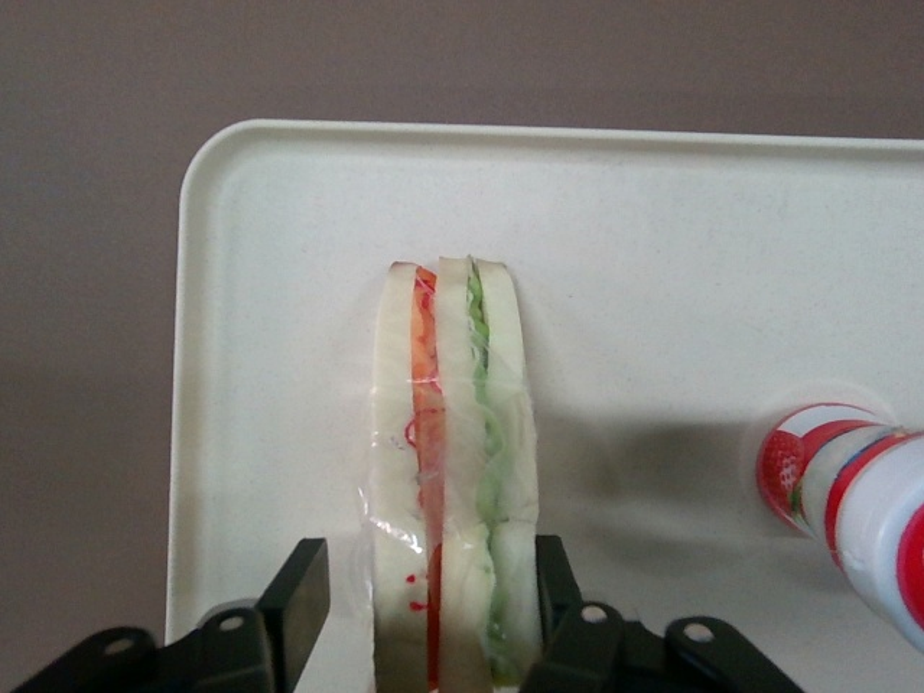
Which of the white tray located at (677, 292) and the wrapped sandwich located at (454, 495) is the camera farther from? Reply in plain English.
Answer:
Looks like the white tray.
